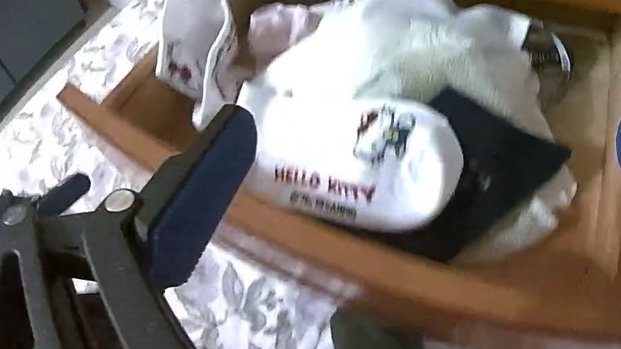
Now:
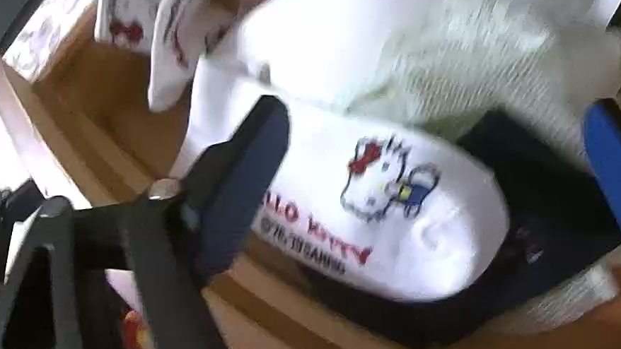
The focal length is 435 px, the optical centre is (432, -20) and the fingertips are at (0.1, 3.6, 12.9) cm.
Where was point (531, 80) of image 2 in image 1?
[465, 66]
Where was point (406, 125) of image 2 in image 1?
[392, 96]
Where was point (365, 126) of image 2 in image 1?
[366, 103]
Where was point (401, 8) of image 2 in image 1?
[382, 37]
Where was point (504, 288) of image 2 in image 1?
[470, 215]
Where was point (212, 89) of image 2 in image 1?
[254, 103]
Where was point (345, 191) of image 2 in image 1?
[356, 145]
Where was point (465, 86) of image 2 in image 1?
[425, 70]
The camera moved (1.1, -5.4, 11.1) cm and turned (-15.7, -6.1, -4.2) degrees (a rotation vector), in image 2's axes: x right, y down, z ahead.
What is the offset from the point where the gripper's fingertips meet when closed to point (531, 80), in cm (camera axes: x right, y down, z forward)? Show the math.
Same point in image 1: (465, 66)
Lens distortion: small
With the camera's turn undone = (465, 66) rotated by (15.7, 6.1, 4.2) degrees = (509, -50)
Disparity in y = -50 - 80 = -130 px
Pixels from centre = -50 - (-20) = -30 px
Depth = (focal length * move down - pixels from centre * move ahead) / disparity = (435 * (-5.4) - (-30) * 11.1) / (-130) = (-2349 - (-333)) / (-130) = -2016 / (-130) = 15.5 cm
Right of the camera: about 3.6 cm
Down from the camera: about 3.7 cm
Offset = (right, down, depth) - fingertips = (3.6, 3.7, 15.5) - (0.1, 3.6, 12.9) = (3.5, 0.1, 2.6) cm
Is that point where the fingertips would close? no
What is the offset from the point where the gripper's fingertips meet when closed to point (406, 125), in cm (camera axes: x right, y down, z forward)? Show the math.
Same point in image 1: (392, 96)
Lens distortion: small
With the camera's turn undone = (392, 96) rotated by (15.7, 6.1, 4.2) degrees = (435, -28)
Disparity in y = -28 - 125 = -153 px
Pixels from centre = -28 - (-20) = -8 px
Depth = (focal length * move down - pixels from centre * move ahead) / disparity = (435 * (-5.4) - (-8) * 11.1) / (-153) = (-2349 - (-88.8)) / (-153) = -2260.2 / (-153) = 14.8 cm
Right of the camera: about -0.9 cm
Down from the camera: about 5.2 cm
Offset = (right, down, depth) - fingertips = (-0.9, 5.2, 14.8) - (0.1, 3.6, 12.9) = (-1.0, 1.6, 1.9) cm
Is that point where the fingertips would close? no
